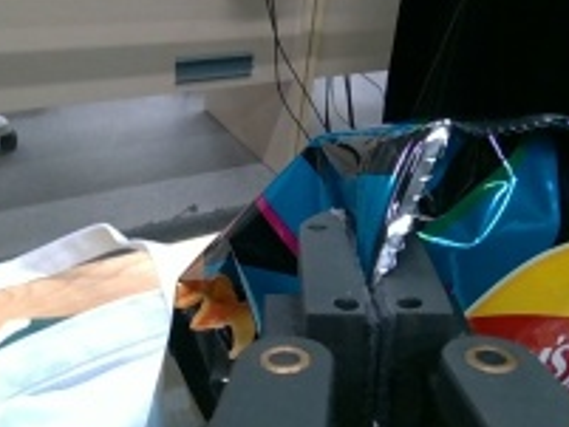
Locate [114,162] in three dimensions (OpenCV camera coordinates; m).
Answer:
(-0.516, -0.154, 1.878)

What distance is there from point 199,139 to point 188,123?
139mm

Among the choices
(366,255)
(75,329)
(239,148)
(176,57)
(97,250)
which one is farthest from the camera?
(239,148)

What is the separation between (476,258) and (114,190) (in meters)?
1.707

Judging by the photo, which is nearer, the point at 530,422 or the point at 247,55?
the point at 530,422

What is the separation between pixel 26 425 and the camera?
1.028ft

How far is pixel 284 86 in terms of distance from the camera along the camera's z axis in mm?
1723

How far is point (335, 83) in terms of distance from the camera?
73.89 inches

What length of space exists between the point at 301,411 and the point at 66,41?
4.696ft

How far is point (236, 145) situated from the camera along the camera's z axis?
81.32 inches

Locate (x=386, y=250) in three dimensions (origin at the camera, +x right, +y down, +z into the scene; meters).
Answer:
(0.016, 0.006, 0.096)

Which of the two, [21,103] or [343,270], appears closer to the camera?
[343,270]

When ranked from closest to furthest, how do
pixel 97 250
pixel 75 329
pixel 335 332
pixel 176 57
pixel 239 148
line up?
pixel 335 332 < pixel 75 329 < pixel 97 250 < pixel 176 57 < pixel 239 148

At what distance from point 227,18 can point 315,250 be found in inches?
59.15

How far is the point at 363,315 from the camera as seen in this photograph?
0.265 feet

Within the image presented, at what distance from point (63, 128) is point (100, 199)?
473mm

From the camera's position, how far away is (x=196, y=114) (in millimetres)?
2255

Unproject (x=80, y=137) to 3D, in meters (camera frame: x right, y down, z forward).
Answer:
(-0.659, -0.247, 1.998)

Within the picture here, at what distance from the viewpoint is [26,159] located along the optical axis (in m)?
1.844

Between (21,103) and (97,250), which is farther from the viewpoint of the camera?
(21,103)

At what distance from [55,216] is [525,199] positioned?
1.621 metres

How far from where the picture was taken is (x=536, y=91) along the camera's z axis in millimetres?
1513

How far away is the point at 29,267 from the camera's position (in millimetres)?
470
